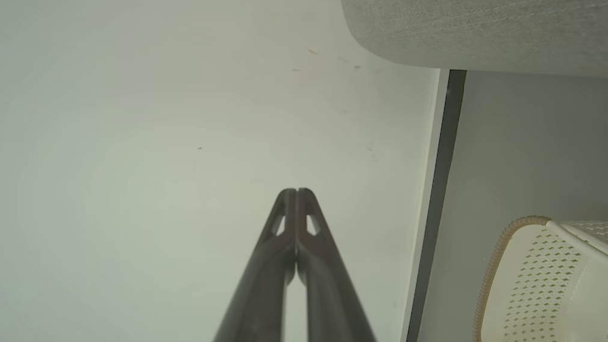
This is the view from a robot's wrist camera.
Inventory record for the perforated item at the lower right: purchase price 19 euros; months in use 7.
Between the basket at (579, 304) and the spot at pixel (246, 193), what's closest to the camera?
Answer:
the basket at (579, 304)
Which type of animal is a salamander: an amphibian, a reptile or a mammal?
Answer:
An amphibian
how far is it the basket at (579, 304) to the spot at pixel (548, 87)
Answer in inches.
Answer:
13.7 inches
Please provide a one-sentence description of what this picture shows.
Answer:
The picture shows a robotic gripper in front of a large, pale, lightly marked surface, with a rounded fabric-like object and a perforated container at the right.
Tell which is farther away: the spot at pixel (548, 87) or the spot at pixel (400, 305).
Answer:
the spot at pixel (400, 305)
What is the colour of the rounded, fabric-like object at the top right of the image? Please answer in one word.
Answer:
Grey
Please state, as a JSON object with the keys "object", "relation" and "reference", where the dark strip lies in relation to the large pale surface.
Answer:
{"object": "dark strip", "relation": "next to", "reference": "large pale surface"}
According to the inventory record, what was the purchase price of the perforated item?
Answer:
The purchase price of the perforated item was 19 euros.
